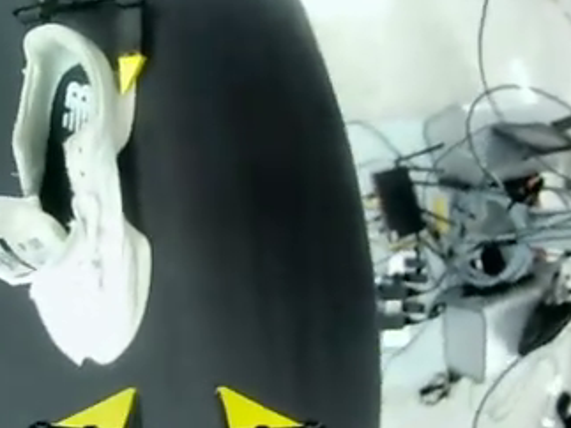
Point (433, 13) has a depth from the camera of 1.314 metres.
Point (108, 152) lies at roughly 0.255 metres from the camera.
The image puts point (456, 128) at a depth of 0.945 metres.
The depth of point (278, 321) is 0.346 metres.
Point (398, 322) is farther from the camera than point (83, 55) by 0.783 metres.
Seen from the camera, point (479, 174) lies at a depth of 0.928 metres.
Between point (479, 174) and point (398, 322), the distance is 0.473 metres.
The Euclidean distance from point (108, 152) to point (83, 55) measures 0.085 metres.
